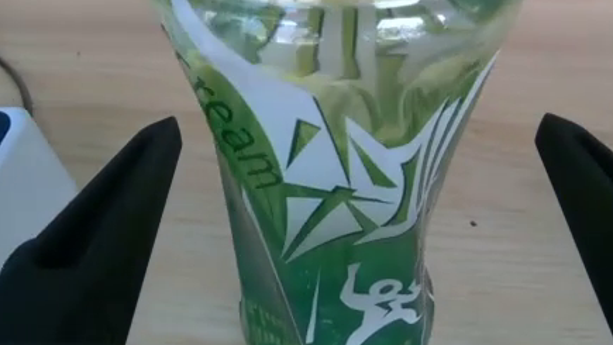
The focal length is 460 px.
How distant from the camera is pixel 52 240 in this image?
8.1 centimetres

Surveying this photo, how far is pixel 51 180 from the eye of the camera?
0.653 feet

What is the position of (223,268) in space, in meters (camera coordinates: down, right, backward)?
(0.042, -0.036, -0.206)

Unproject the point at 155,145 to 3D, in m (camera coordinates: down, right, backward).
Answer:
(-0.006, -0.034, -0.106)

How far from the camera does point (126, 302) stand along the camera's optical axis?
90mm

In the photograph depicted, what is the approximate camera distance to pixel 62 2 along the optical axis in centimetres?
35.7

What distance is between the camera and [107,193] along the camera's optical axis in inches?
3.59

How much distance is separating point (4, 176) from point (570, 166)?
0.183 metres

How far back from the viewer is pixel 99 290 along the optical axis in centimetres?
7.8

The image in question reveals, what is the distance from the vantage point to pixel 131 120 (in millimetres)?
269

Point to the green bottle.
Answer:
(330, 178)

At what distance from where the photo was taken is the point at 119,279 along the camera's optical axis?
0.086m

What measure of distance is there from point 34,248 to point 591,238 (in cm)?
10.7

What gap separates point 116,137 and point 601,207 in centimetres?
24.1
